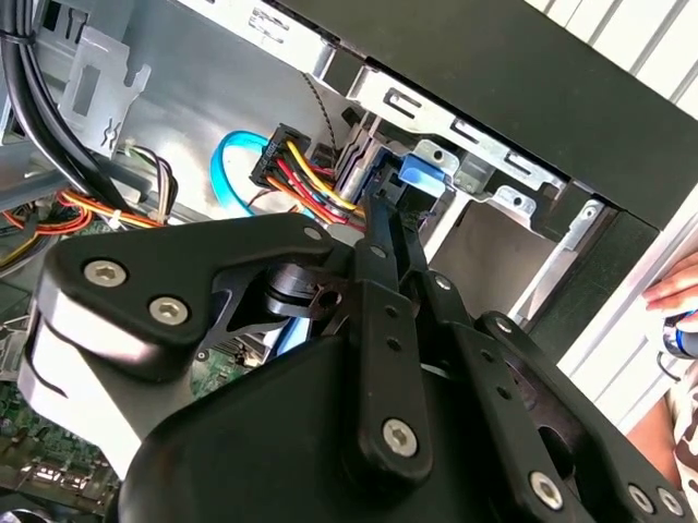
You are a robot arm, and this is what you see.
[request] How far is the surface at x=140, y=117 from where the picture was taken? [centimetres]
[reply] 29.2cm
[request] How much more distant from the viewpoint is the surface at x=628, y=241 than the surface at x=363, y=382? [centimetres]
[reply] 8.1cm
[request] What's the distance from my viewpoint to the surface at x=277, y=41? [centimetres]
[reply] 13.0cm
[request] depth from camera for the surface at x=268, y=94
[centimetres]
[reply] 29.1cm
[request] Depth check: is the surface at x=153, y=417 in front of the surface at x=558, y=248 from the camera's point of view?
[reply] Yes
